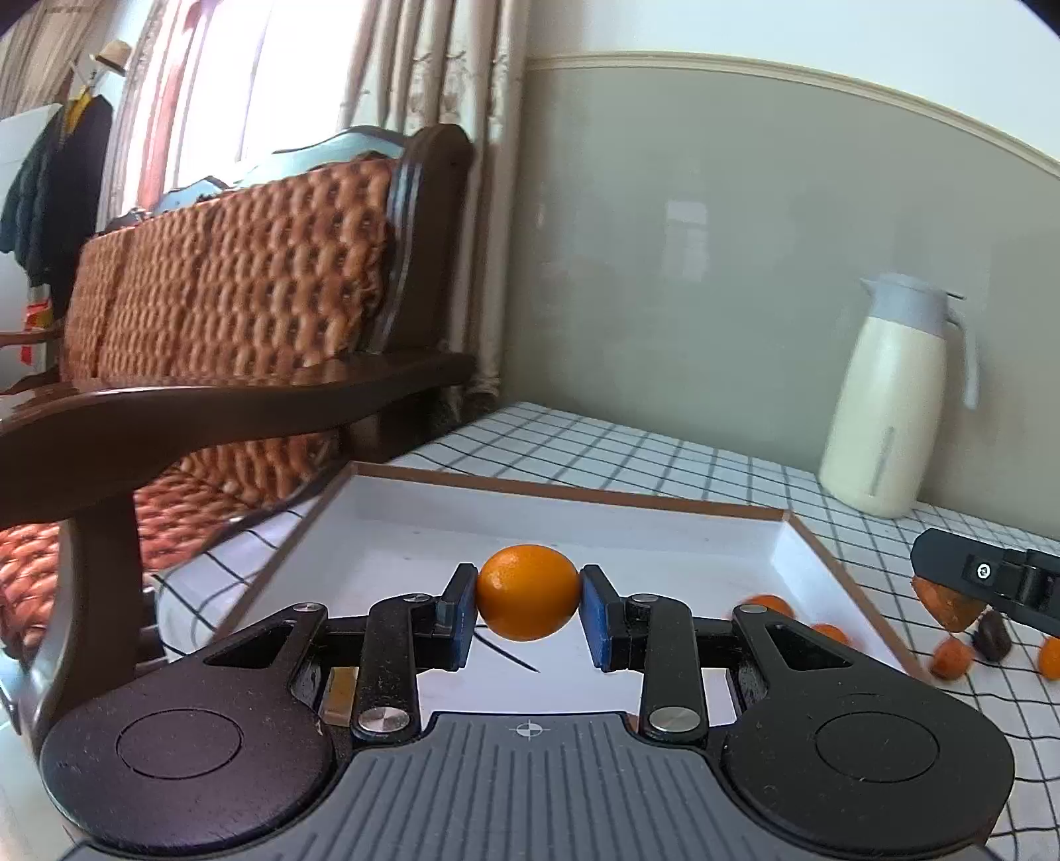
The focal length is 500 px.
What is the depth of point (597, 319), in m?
0.690
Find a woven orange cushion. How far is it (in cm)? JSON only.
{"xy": [178, 509], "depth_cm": 59.6}
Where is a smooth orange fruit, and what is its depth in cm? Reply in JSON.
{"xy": [528, 587], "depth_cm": 13.2}
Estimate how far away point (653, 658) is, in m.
0.077
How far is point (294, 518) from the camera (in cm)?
34.6
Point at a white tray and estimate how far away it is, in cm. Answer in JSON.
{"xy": [391, 530], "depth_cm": 34.3}
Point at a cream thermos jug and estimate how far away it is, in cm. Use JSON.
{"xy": [885, 422], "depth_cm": 43.6}
